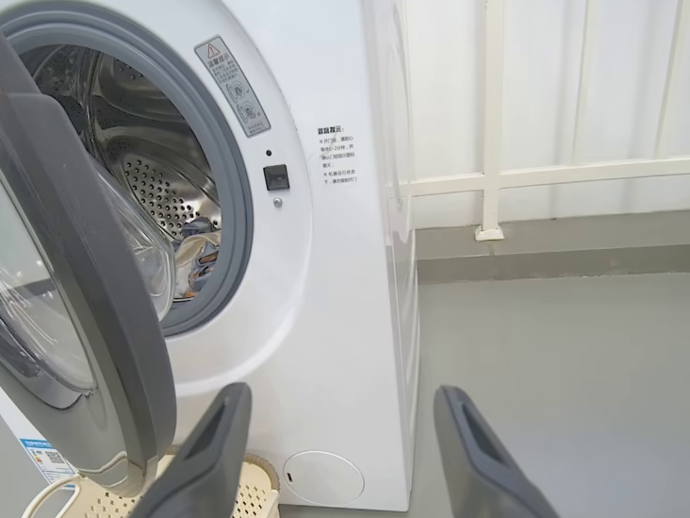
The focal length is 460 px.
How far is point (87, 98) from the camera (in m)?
0.697
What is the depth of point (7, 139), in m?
0.196
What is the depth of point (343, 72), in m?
0.352
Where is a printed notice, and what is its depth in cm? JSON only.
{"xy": [335, 142], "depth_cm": 38.0}
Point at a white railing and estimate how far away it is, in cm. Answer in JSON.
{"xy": [532, 177], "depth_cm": 114.0}
